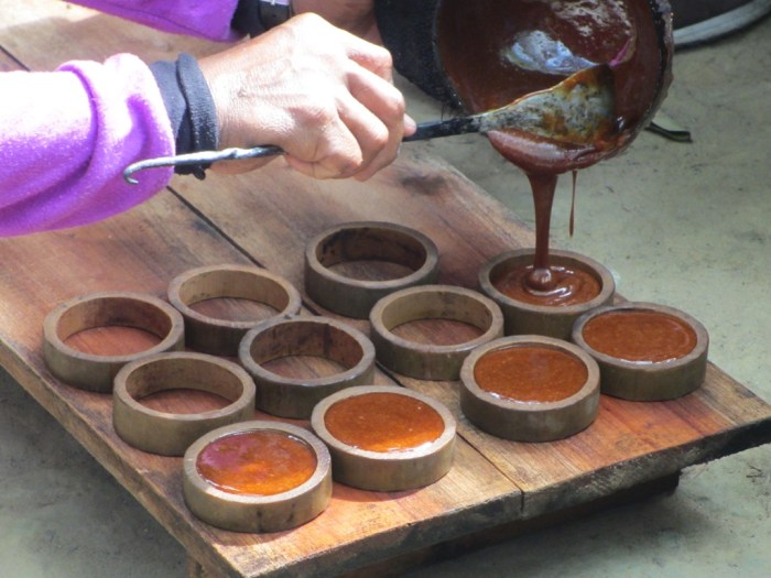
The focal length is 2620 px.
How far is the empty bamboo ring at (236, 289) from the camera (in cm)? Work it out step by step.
Edge pixels: (169, 302), (301, 302)
True size ~ 22.0 cm
Size in pixels = 301 - 169 = 132 px
Depth = focal length * true size / size in pixels = 2620 * 22.0 / 132 = 436.7 cm
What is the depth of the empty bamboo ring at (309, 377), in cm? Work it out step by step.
Edge pixels: (238, 360), (376, 360)
True size ~ 21.5 cm
Size in pixels = 376 - 238 = 138 px
Depth = focal length * true size / size in pixels = 2620 * 21.5 / 138 = 408.2 cm
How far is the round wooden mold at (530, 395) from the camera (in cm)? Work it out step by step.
Edge pixels: (459, 390), (600, 391)
True size ~ 21.3 cm
Size in pixels = sqrt((600 - 459)**2 + (391 - 390)**2) = 141 px
Depth = focal length * true size / size in pixels = 2620 * 21.3 / 141 = 395.8 cm
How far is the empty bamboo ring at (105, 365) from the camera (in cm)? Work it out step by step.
Edge pixels: (42, 342), (184, 342)
True size ~ 22.5 cm
Size in pixels = 184 - 42 = 142 px
Depth = focal length * true size / size in pixels = 2620 * 22.5 / 142 = 415.1 cm
